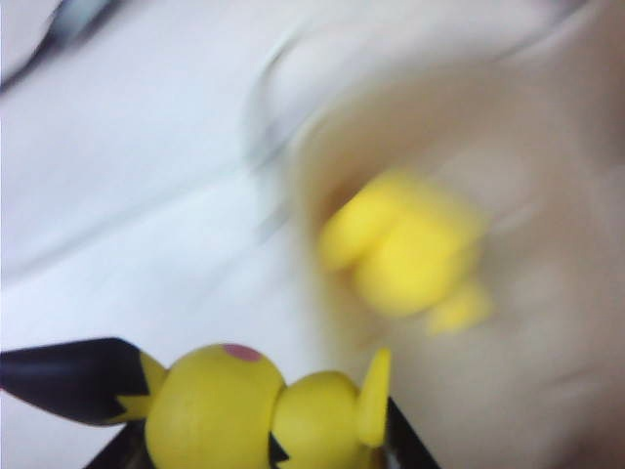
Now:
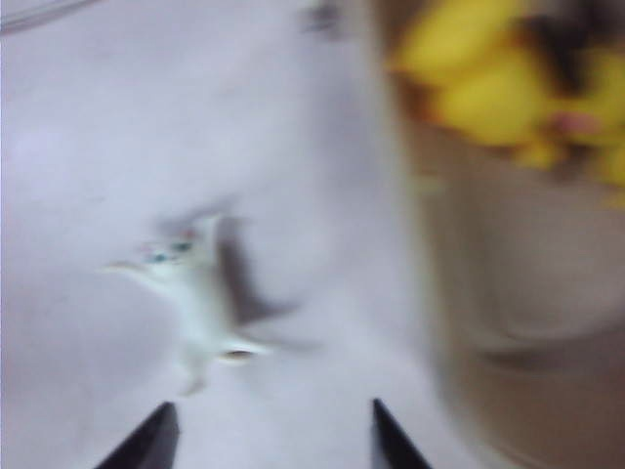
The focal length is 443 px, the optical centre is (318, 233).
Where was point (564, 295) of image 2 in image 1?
[503, 423]
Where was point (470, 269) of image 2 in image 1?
[416, 414]
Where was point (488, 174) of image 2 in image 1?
[411, 325]
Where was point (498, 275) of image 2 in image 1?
[441, 415]
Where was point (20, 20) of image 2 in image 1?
[13, 268]
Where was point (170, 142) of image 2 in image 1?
[143, 347]
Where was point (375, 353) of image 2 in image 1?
out of view
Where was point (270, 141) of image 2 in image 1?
[226, 330]
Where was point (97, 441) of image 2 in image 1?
out of view
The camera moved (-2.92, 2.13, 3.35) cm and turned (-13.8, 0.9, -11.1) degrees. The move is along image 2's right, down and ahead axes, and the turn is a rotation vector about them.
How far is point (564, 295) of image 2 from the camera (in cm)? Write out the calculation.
Same point in image 1: (503, 423)
Lens distortion: small
Without the rotation = (503, 423) rotated by (13.8, -0.9, 11.1) degrees = (454, 334)
Shift in x = 454 - 564 = -110 px
Pixels from centre = 454 - 318 = 136 px
Depth = (focal length * move right - pixels from centre * move ahead) / shift = (443 * (-2.92) - 136 * 3.35) / (-110) = (-1293.56 - 455.6) / (-110) = -1749.16 / (-110) = 15.9 cm
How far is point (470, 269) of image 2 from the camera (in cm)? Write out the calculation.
Same point in image 1: (416, 414)
Lens distortion: small
Without the rotation = (416, 414) rotated by (13.8, -0.9, 11.1) degrees = (378, 312)
Shift in x = 378 - 470 = -92 px
Pixels from centre = 378 - 318 = 60 px
Depth = (focal length * move right - pixels from centre * move ahead) / shift = (443 * (-2.92) - 60 * 3.35) / (-92) = (-1293.56 - 201) / (-92) = -1494.56 / (-92) = 16.2 cm
